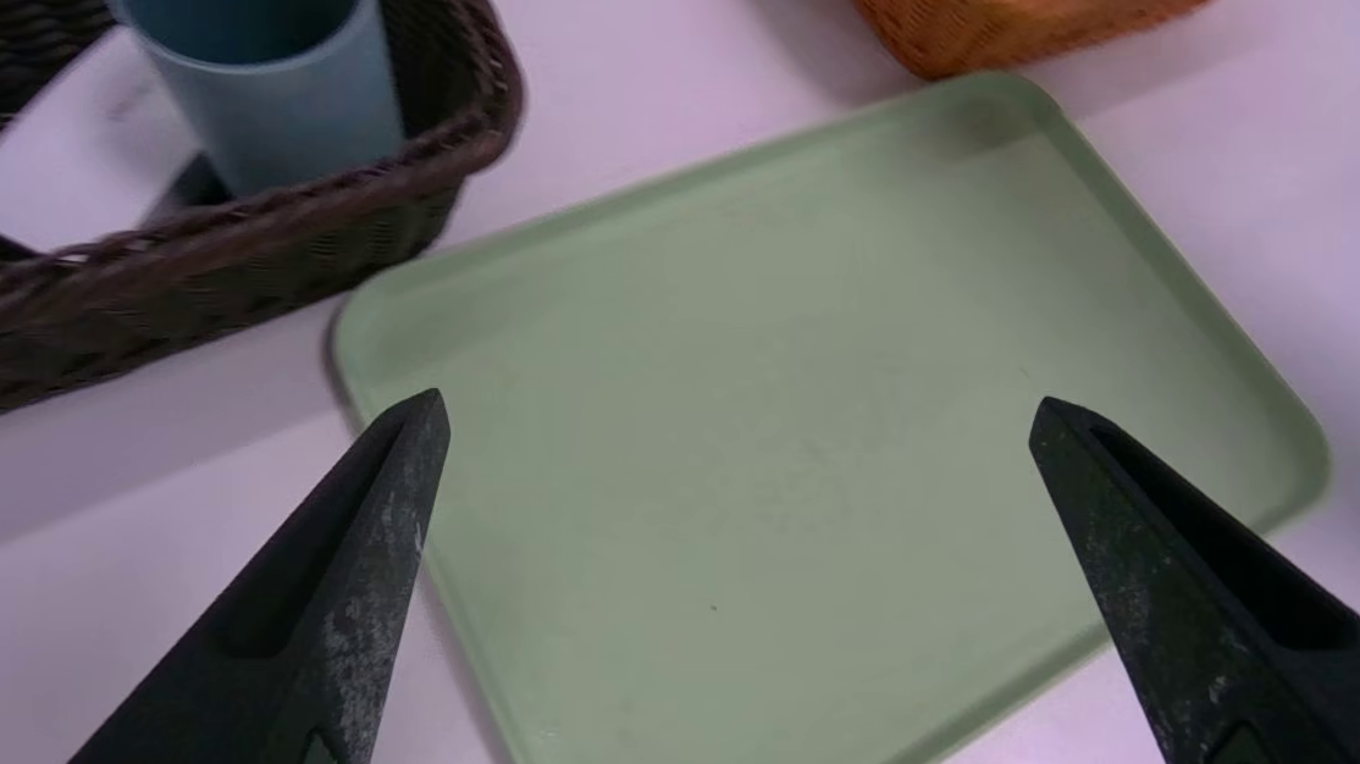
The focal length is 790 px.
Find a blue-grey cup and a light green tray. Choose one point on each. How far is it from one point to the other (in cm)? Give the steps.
Blue-grey cup: at (276, 100), depth ≈ 23.2 cm
Light green tray: at (824, 426), depth ≈ 33.6 cm
Offset across the image ≈ 20.5 cm
Depth offset = 33.6 - 23.2 = 10.4 cm
Total distance = sqrt(offset across the image^2 + depth offset^2) = sqrt(20.5^2 + 10.4^2) = 23.0 cm
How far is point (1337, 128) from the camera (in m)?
0.463
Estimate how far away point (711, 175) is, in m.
0.376
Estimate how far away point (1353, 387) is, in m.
0.388
